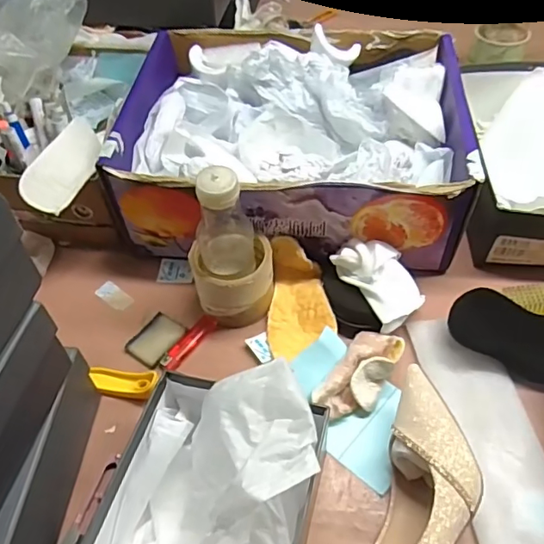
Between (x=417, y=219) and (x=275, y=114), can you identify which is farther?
(x=275, y=114)

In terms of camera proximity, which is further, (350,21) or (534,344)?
(350,21)

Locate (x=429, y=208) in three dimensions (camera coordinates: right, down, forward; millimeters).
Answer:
(166, -67, 565)

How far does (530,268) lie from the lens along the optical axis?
2.092 feet

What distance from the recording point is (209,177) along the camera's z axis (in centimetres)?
49.3

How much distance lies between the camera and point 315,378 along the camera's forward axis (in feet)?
1.80

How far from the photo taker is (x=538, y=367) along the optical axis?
1.843 ft

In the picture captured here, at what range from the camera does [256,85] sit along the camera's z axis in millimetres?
685

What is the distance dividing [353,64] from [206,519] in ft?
1.98

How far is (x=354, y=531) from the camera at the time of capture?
1.553 feet

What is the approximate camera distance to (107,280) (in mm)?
666

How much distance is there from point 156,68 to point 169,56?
0.208 feet

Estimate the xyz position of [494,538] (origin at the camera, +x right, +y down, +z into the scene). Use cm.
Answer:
(19.2, 23.0, 46.1)

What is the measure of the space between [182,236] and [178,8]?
40.7 cm

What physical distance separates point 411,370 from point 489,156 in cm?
37.1

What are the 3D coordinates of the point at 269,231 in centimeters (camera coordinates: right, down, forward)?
(-0.2, -4.6, 61.2)

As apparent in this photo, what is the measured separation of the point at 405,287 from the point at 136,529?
1.171 ft

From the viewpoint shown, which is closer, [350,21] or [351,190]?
[351,190]

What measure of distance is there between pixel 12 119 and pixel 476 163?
1.770ft

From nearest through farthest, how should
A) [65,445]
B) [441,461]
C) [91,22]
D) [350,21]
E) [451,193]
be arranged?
1. [441,461]
2. [65,445]
3. [451,193]
4. [91,22]
5. [350,21]

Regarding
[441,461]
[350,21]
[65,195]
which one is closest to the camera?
[441,461]

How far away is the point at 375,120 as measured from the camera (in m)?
0.70

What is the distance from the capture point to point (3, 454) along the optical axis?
1.312 feet
